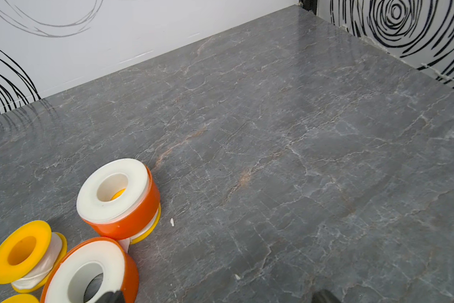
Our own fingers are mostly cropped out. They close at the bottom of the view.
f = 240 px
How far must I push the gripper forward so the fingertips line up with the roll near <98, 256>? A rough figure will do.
It's 9 cm.

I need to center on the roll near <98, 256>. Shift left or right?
Looks like left.

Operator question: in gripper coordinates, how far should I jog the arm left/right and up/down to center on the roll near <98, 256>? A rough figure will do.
Move 10 cm left and 7 cm down.

